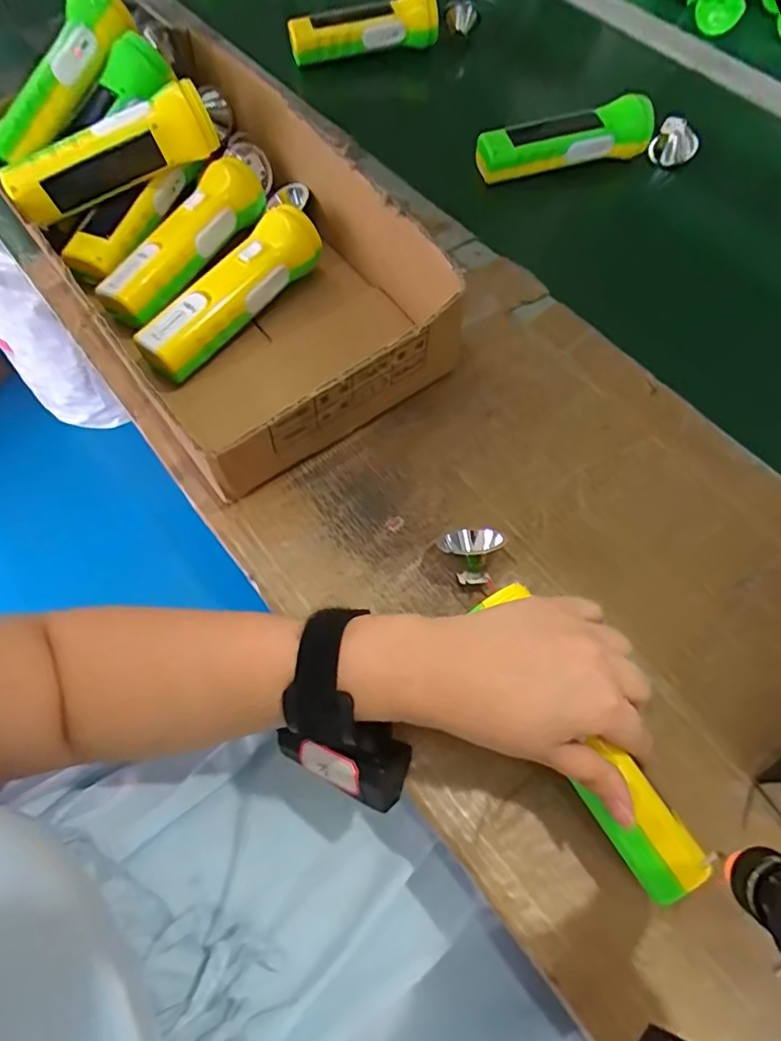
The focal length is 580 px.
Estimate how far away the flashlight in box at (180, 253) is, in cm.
47.2
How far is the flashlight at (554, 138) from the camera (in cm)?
55.8
